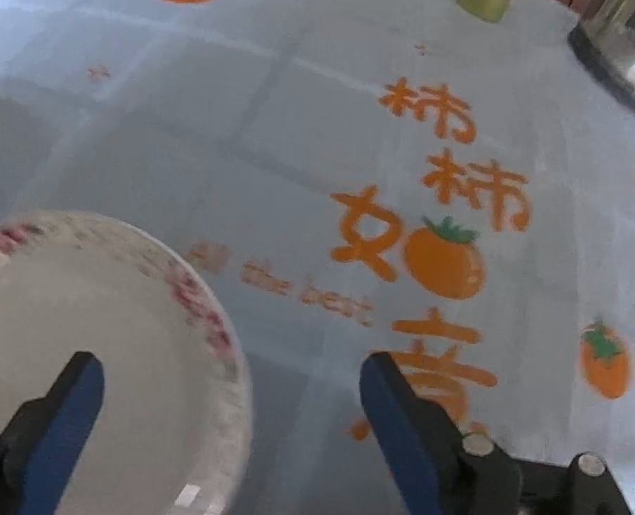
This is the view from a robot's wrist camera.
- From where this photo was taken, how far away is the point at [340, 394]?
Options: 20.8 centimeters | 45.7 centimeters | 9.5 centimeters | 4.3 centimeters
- 20.8 centimeters
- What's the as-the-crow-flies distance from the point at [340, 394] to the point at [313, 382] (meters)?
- 0.015 meters
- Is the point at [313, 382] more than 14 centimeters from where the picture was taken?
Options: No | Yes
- Yes
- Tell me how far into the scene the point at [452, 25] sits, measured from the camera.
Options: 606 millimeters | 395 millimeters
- 395 millimeters
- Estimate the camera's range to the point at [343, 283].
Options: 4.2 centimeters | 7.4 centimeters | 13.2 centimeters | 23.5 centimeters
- 23.5 centimeters
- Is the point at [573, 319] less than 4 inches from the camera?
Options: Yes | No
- No
